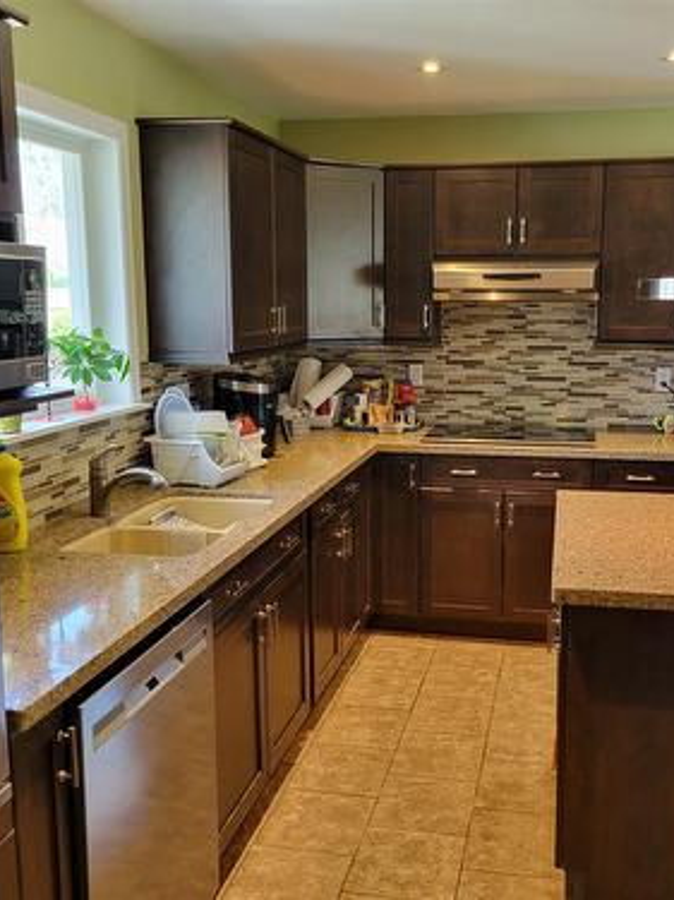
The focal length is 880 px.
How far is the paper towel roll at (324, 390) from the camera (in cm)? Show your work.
Edges: (305, 408), (350, 366)
Actual size ≈ 29.0 cm
Apparent size = √((350 − 305)² + (408 − 366)²) = 62 px
Distance = focal length × actual size ÷ apparent size = 880 × 29.0 ÷ 62 = 411.6 cm
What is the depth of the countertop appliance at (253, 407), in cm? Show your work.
Edges: (264, 376), (264, 456)
Actual size ≈ 32.3 cm
Apparent size = 456 − 376 = 80 px
Distance = focal length × actual size ÷ apparent size = 880 × 32.3 ÷ 80 = 355.3 cm
